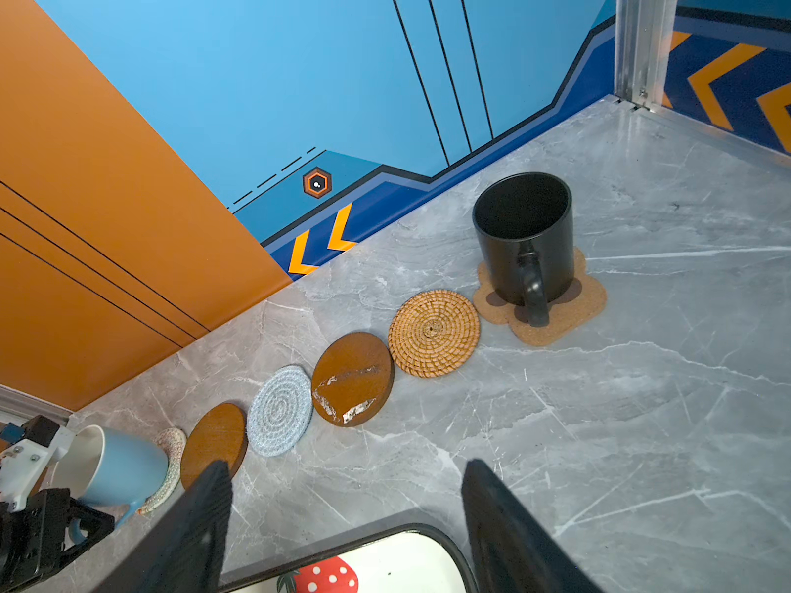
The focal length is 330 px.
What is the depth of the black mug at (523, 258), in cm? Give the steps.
Physical size ~ 12.6 cm
Endpoints: (520, 173), (526, 308)
Size in the image = sqrt((526 - 520)**2 + (308 - 173)**2) = 135 px
Depth = focal length * physical size / size in the image = 330 * 12.6 / 135 = 30.8 cm
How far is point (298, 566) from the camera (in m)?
0.30
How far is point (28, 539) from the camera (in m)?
0.30
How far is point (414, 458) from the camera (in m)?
0.32
